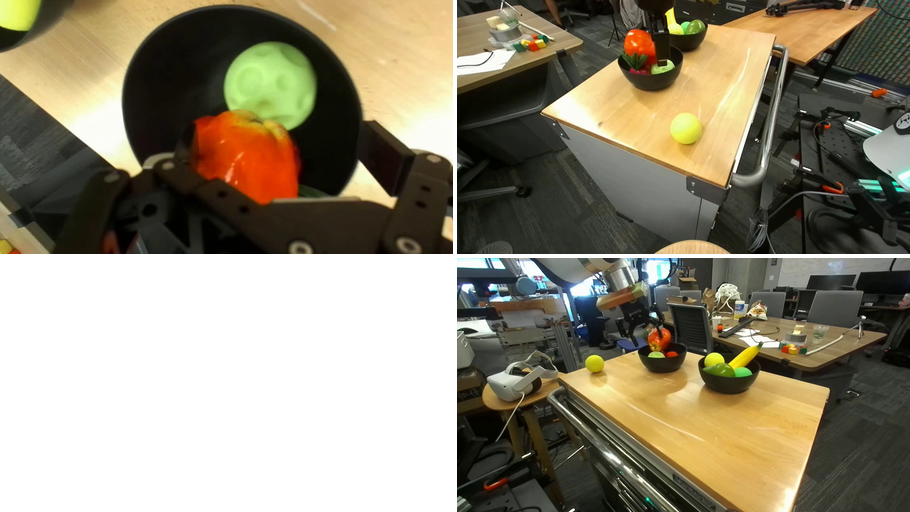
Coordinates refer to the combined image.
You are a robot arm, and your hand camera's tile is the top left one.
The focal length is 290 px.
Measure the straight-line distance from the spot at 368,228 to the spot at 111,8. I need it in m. 0.288
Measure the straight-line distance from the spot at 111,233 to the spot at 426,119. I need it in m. 0.227
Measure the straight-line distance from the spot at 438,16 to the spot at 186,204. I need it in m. 0.209
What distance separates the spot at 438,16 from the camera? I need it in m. 0.191
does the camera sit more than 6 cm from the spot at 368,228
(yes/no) yes
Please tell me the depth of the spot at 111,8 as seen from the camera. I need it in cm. 28.1
